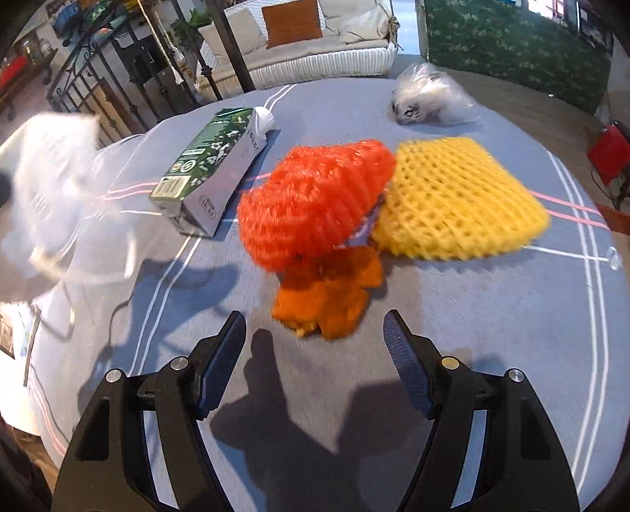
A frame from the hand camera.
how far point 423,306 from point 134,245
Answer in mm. 249
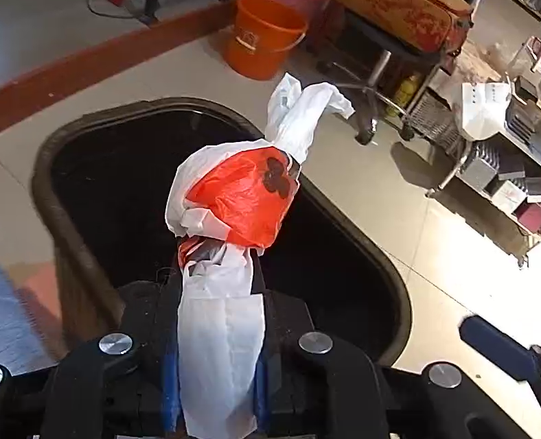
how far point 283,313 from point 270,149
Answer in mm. 46
